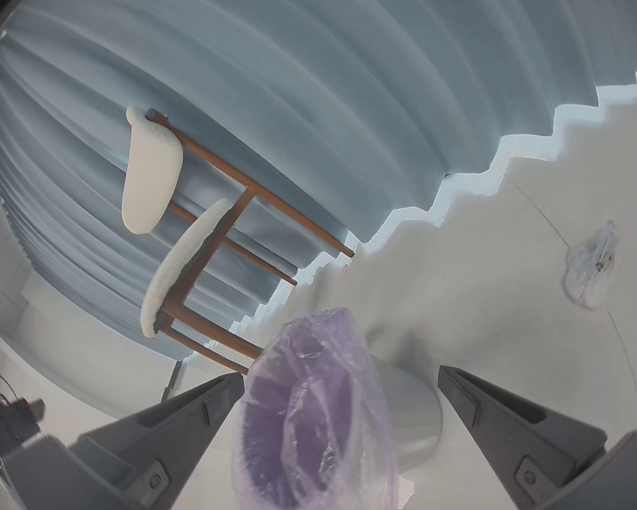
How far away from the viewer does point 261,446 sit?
0.706 ft

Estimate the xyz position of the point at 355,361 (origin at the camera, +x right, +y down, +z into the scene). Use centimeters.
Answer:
(3.1, 9.2, 16.9)

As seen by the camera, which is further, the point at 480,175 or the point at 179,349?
the point at 179,349

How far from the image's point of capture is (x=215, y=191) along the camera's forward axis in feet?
2.290

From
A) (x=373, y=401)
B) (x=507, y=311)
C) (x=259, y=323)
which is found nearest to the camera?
(x=373, y=401)

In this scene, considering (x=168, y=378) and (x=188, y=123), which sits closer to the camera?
(x=188, y=123)

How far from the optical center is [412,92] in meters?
0.359

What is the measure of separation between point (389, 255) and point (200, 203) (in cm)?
66.5

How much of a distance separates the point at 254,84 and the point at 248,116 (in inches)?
3.35

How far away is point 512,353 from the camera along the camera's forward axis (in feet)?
0.707

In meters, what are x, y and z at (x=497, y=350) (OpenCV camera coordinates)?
(0.273, 0.145, 0.237)

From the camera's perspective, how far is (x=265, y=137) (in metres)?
0.480

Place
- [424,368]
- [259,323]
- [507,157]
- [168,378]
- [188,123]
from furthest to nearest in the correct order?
[168,378]
[259,323]
[188,123]
[507,157]
[424,368]

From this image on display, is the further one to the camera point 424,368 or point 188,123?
point 188,123

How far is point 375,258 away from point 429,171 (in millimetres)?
283

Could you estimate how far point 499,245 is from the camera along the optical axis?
321 mm

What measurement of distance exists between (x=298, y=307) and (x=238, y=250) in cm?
32.4

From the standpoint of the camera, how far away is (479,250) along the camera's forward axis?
13.93 inches

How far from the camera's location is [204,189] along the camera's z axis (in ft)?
2.262

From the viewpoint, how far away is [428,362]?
0.321 meters

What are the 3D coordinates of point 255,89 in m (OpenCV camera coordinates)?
(-0.159, -0.396, 0.438)

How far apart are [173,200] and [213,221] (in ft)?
1.420

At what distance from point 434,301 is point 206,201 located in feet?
2.519
